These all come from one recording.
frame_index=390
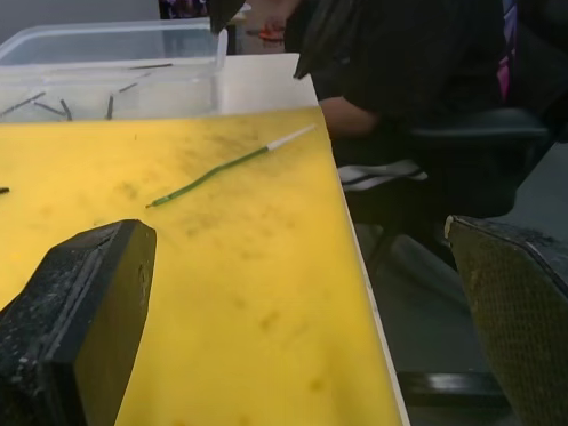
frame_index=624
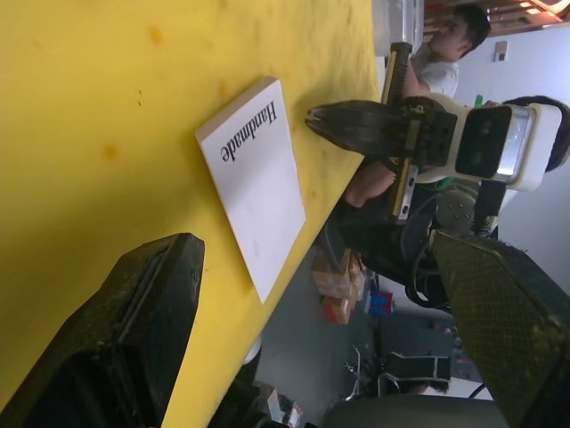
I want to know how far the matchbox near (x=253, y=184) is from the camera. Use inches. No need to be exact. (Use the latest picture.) 6 in
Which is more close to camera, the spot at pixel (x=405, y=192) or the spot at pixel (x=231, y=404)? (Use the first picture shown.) The spot at pixel (x=231, y=404)
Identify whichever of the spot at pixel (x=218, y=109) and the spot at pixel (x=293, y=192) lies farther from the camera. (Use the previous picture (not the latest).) The spot at pixel (x=218, y=109)
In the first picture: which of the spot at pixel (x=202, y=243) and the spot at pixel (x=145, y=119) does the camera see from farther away The spot at pixel (x=145, y=119)
